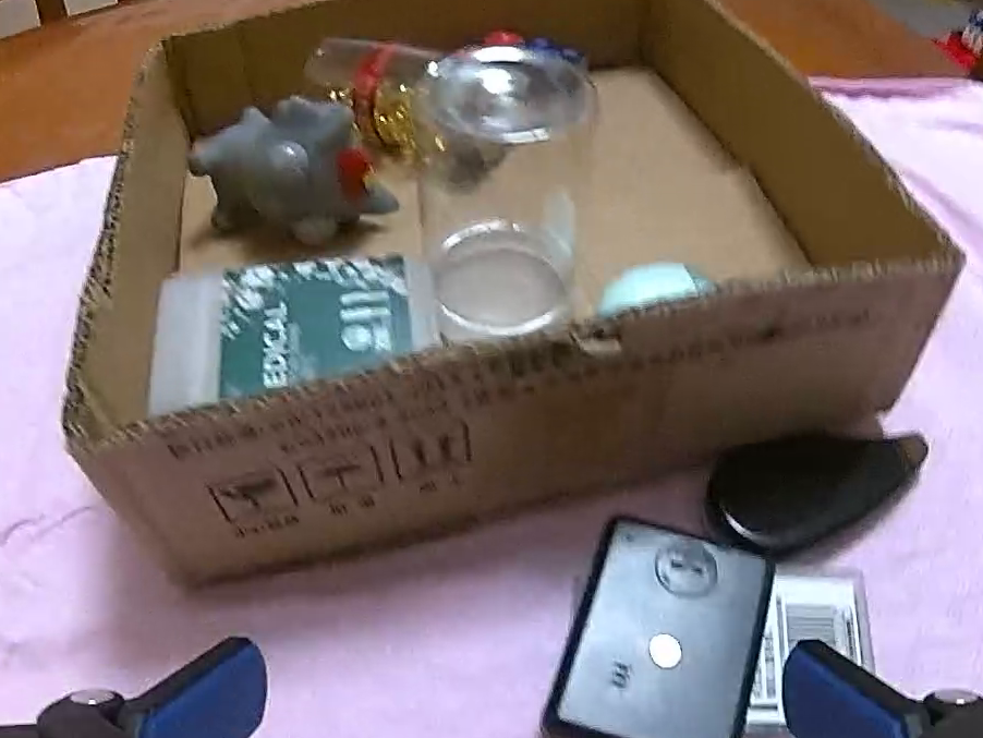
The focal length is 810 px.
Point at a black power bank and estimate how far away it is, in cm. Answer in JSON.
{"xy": [657, 668], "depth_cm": 20.0}
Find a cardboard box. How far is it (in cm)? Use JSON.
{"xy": [725, 167], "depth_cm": 33.0}
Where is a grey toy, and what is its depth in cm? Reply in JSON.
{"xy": [294, 172], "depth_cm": 25.9}
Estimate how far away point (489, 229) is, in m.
0.214
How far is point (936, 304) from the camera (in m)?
0.217
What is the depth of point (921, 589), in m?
0.234
